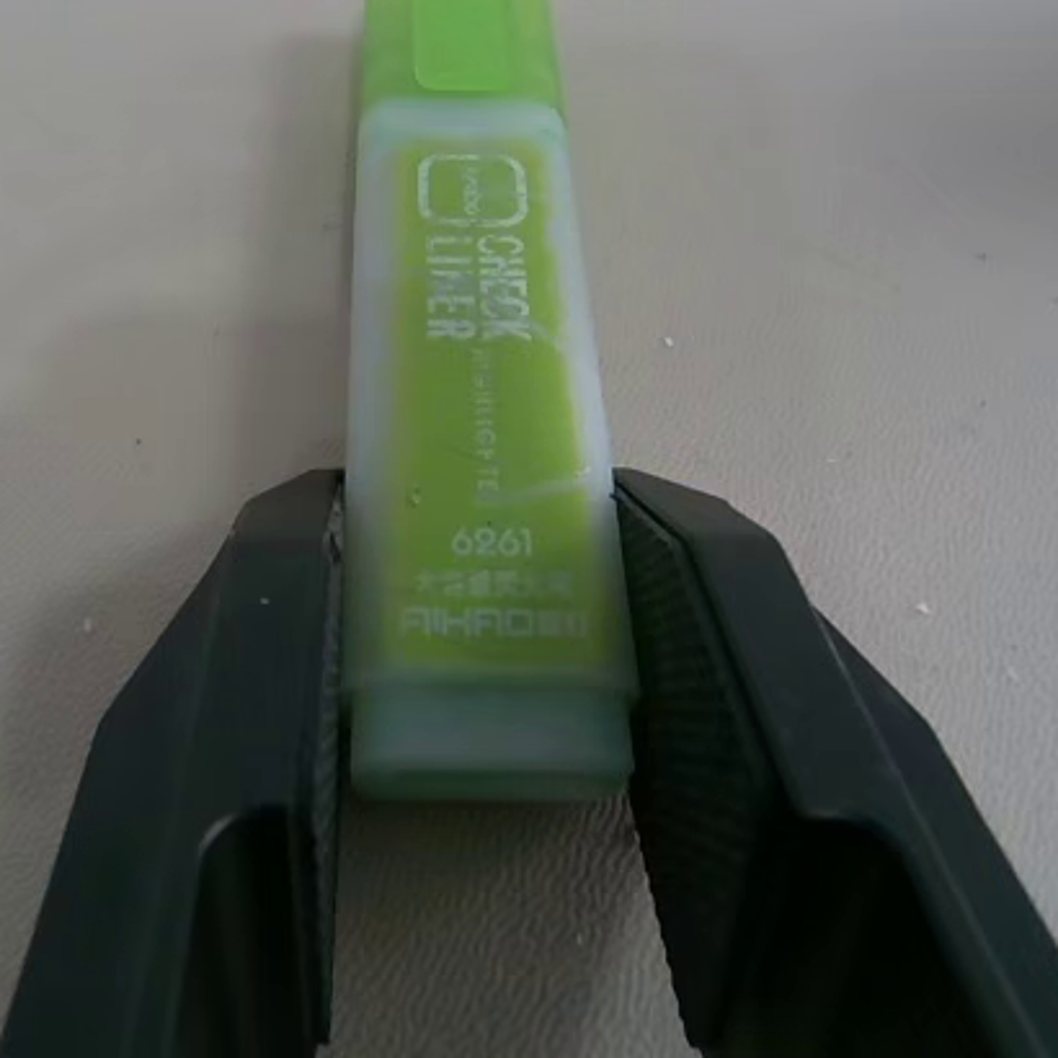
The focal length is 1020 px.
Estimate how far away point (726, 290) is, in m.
0.12
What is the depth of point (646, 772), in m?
0.08
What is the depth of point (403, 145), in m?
0.12
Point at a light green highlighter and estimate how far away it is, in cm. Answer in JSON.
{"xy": [489, 669], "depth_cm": 8.2}
